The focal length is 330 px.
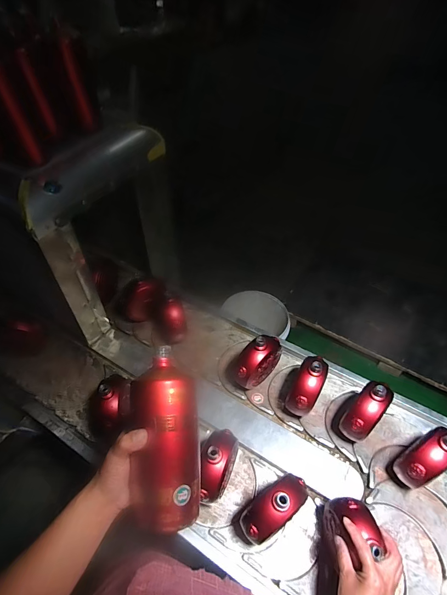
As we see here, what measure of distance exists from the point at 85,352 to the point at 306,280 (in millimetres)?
1282

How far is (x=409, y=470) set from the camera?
0.614 metres

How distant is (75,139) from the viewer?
29.52 inches

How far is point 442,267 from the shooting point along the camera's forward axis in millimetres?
1600

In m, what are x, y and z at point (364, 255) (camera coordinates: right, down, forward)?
(0.732, -0.209, 1.764)

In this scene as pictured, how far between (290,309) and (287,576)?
133.3 centimetres

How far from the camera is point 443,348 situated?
1561 mm

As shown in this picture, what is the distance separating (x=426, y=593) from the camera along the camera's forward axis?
1.814 feet

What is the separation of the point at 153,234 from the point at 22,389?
538 millimetres

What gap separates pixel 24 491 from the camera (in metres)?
1.205

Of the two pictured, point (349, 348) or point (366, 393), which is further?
point (349, 348)

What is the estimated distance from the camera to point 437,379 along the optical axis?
1547 mm

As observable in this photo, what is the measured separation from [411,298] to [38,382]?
65.31 inches

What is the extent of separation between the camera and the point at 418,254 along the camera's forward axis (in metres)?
1.669

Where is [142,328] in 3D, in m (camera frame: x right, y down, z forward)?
(-0.238, 0.094, 0.945)

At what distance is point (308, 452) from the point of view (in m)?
0.707

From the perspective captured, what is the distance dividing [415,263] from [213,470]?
5.035ft

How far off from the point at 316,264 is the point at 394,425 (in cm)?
117.9

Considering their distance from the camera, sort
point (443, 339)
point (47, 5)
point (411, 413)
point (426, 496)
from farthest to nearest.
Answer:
point (443, 339) > point (47, 5) > point (411, 413) > point (426, 496)

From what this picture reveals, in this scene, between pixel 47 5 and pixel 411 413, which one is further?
pixel 47 5

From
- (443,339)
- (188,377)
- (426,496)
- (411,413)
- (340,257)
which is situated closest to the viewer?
(188,377)

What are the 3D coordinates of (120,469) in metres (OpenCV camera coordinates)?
(-0.120, 0.203, 0.360)

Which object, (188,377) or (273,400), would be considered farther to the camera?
(273,400)
